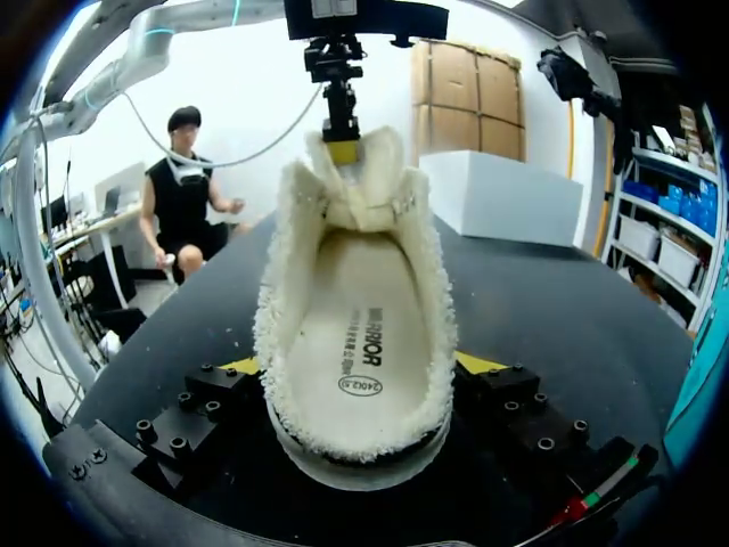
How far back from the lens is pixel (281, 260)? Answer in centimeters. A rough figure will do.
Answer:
About 10 cm
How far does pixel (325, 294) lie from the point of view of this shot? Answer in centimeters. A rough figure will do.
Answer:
About 14 cm
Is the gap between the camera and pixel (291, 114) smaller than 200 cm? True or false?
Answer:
True
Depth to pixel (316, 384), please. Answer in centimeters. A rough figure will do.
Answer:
About 8 cm
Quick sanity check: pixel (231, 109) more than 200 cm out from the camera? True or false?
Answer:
False
